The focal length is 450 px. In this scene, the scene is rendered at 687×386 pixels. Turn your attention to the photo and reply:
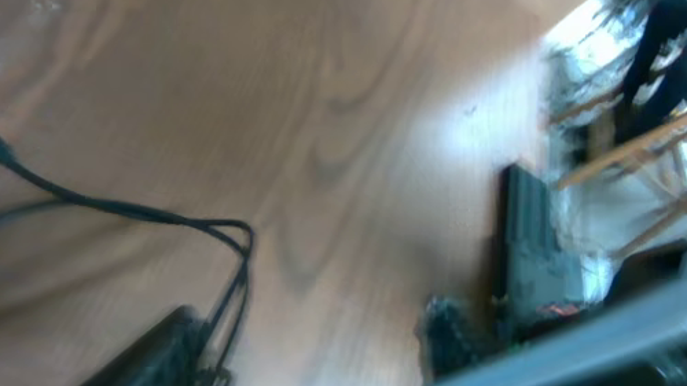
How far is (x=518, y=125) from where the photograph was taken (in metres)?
0.555

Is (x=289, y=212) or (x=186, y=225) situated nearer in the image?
(x=186, y=225)

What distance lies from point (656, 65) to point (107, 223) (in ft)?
6.726

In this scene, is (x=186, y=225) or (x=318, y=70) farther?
(x=318, y=70)

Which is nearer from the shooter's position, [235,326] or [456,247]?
[235,326]

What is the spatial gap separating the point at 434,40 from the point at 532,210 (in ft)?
0.761

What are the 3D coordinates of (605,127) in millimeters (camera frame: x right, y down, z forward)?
(1126, -286, 1965)

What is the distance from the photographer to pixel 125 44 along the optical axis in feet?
1.099

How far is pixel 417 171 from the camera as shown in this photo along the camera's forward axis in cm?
43.7

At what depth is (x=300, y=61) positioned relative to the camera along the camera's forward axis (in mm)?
418

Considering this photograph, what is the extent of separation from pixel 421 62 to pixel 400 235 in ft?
0.728

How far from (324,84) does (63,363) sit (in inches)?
11.87

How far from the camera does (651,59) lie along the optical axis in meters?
1.751

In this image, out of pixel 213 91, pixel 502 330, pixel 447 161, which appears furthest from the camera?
pixel 447 161

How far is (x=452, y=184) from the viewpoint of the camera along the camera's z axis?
0.454m

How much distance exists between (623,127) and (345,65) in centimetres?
180.6

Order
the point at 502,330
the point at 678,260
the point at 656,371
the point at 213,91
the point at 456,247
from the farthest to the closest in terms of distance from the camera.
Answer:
the point at 456,247 > the point at 502,330 > the point at 213,91 > the point at 678,260 > the point at 656,371

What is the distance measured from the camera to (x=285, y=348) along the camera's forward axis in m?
0.306

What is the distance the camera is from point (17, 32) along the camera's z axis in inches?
11.69

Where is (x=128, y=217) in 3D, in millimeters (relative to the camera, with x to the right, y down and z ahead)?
(-142, 16, 287)

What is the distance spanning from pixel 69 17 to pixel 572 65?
270.9 cm

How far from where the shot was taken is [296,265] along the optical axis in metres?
0.334

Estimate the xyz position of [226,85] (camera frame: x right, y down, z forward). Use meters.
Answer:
(-0.099, -0.090, 0.367)
